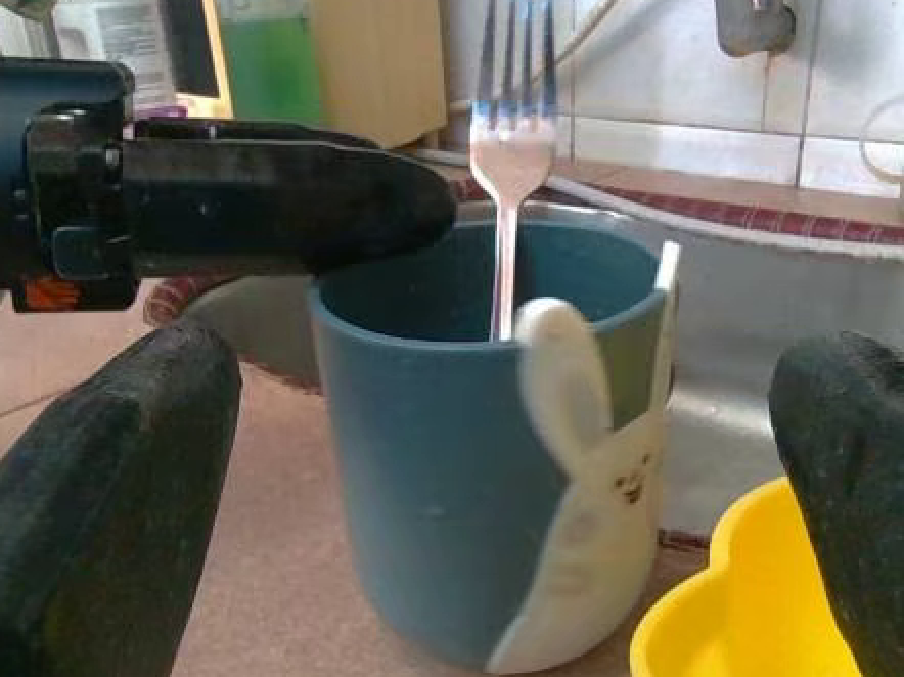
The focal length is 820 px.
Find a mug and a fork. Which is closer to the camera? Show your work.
Mug: pixel (502, 463), depth ≈ 16.3 cm
Fork: pixel (512, 140), depth ≈ 22.4 cm
Depths: 16.3 < 22.4
Answer: mug
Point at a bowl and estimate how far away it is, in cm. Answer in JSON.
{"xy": [739, 647], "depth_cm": 13.3}
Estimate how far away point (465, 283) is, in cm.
22.1
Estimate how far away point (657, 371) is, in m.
0.172
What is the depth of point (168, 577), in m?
0.076
